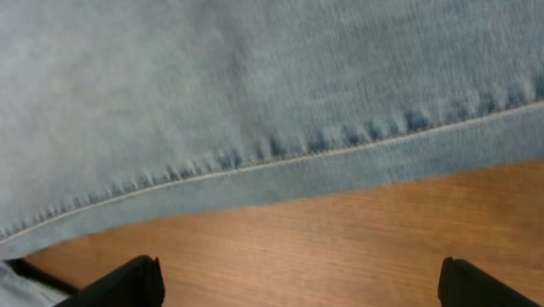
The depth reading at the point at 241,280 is 9.0 inches.
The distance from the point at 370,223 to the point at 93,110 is 7.4 inches.
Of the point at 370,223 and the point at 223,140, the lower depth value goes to the point at 370,223.
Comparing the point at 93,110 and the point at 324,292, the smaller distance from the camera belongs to the point at 324,292.
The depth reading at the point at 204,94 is 7.9 inches.
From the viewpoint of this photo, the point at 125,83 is 8.9 inches away.
